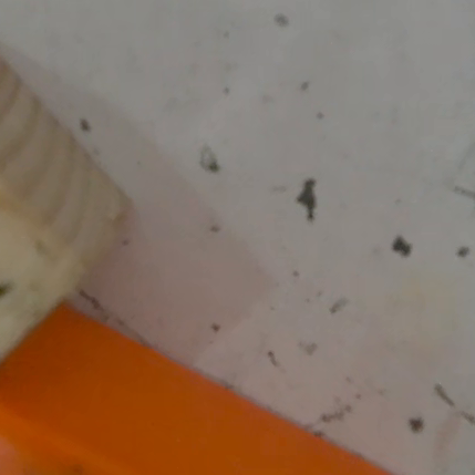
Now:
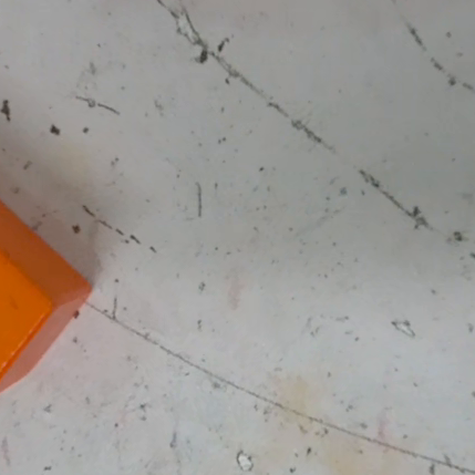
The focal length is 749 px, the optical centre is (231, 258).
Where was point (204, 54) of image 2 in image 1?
out of view
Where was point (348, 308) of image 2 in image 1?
out of view
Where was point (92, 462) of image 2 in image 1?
out of view
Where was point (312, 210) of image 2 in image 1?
out of view
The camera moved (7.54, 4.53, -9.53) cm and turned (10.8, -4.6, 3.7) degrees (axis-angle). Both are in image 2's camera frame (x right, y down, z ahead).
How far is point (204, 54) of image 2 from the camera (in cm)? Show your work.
Match in image 1: out of view, so can't triangulate
Depth by eye ~ 18.5 cm
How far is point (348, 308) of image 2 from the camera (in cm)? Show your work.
Match in image 1: out of view, so can't triangulate
Depth by eye ~ 18.6 cm
